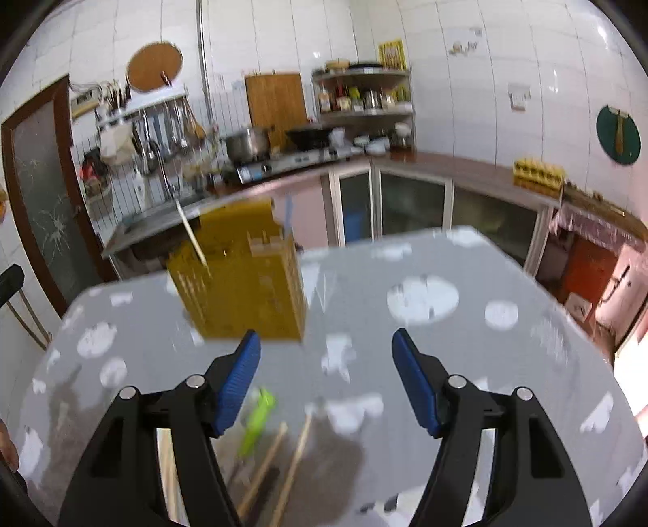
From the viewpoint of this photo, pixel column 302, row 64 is 142 centimeters away.
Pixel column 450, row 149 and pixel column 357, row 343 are 173 centimeters apart.
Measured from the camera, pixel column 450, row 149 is 148 centimeters away.
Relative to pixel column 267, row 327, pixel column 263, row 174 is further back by 82 centimeters.
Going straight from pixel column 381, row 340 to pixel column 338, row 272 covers 16 centimeters.
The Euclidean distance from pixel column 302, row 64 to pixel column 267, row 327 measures 195 centimeters.
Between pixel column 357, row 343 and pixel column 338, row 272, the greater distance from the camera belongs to pixel column 338, row 272.
